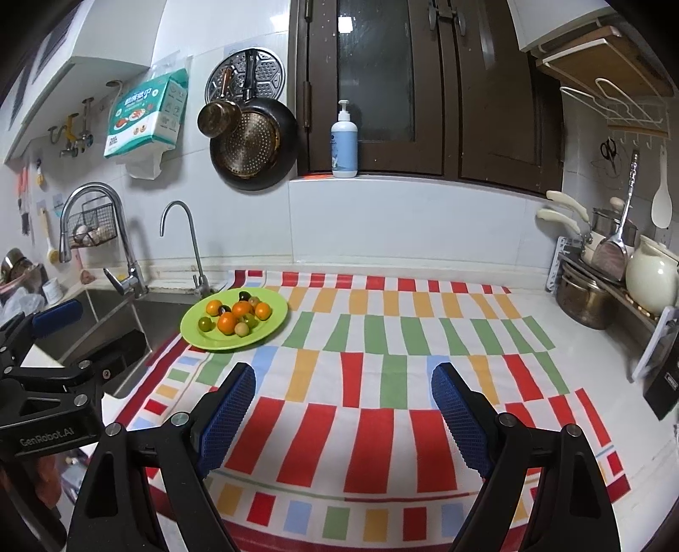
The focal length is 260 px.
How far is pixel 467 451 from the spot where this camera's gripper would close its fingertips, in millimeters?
74

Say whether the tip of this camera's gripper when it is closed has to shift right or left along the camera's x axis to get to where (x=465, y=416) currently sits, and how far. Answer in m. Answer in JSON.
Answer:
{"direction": "right", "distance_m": 0.042}

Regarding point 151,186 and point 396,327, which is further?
point 151,186

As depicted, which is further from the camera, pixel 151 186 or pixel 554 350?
pixel 151 186

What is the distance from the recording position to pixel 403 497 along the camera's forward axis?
0.650ft

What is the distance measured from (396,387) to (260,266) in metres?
0.467

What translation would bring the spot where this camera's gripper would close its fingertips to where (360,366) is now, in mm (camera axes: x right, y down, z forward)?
(24, 75, 253)

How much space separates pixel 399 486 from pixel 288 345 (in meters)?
0.286

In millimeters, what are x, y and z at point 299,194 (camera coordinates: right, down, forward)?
(-101, -226, 570)

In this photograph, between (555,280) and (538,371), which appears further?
(555,280)

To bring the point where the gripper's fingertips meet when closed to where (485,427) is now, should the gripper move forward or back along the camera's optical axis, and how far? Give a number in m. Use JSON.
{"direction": "back", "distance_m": 0.063}

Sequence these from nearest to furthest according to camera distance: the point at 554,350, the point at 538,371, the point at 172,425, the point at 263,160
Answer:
1. the point at 172,425
2. the point at 538,371
3. the point at 554,350
4. the point at 263,160

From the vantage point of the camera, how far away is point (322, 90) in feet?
1.646

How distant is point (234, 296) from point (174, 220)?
13.02 inches

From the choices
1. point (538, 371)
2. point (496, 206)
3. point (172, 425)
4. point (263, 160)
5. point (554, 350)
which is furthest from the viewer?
point (496, 206)

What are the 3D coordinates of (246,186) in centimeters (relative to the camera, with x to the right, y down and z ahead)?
(-22.7, -24.8, 54.7)

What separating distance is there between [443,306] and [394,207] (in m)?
0.246

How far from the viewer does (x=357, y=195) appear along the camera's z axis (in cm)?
56.2

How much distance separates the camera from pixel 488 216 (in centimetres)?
54.9

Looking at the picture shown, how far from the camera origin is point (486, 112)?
0.480 meters

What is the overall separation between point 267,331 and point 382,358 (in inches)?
7.83

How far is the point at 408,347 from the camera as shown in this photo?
0.419 m

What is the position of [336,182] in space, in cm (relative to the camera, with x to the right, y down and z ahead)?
(-1.6, -24.6, 55.2)

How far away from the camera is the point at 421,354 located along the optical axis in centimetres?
40.2

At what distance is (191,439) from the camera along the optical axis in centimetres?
6.3

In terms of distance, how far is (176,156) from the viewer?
20.85 inches

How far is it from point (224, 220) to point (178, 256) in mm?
213
